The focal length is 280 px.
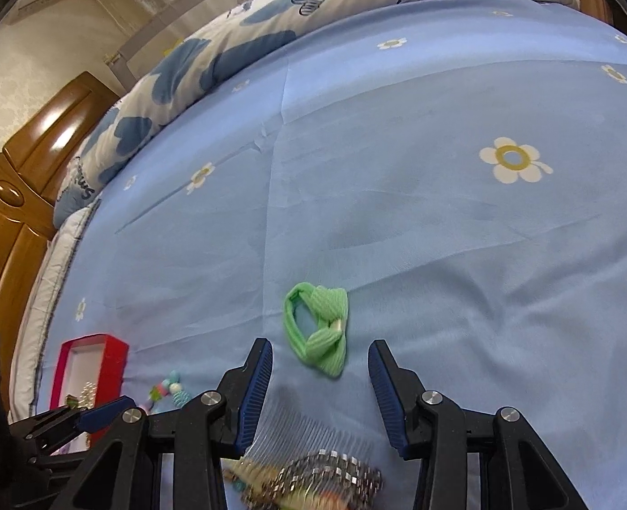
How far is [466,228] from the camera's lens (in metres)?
0.135

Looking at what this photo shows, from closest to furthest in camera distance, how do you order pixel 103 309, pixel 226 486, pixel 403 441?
pixel 403 441
pixel 226 486
pixel 103 309

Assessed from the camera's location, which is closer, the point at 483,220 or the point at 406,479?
the point at 406,479

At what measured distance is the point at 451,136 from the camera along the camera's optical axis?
6.79 inches

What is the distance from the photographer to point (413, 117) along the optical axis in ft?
0.661

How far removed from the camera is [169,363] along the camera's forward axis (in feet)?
0.597

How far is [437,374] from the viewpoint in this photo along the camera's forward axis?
105 millimetres

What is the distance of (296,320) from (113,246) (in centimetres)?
40.1

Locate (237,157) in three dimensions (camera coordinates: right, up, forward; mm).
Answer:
(-86, 113, 296)

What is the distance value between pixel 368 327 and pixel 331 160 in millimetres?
139

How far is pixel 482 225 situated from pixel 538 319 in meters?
0.061

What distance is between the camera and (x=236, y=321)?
17.2cm

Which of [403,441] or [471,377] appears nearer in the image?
[403,441]

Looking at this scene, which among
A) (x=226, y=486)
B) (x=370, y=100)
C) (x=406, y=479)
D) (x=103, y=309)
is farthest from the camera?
(x=103, y=309)

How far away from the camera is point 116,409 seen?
15.2cm

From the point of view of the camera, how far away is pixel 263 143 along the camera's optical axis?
28.2cm

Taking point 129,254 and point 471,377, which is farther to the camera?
point 129,254

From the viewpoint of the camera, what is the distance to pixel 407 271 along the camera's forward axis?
0.455 feet

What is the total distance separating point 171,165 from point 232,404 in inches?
17.98

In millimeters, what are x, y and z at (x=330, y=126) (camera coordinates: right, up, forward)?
(16, 121, 242)

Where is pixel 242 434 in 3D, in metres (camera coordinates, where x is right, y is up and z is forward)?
(-0.021, -0.052, 0.067)

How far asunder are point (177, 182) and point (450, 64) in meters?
0.382

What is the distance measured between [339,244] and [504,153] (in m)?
0.132
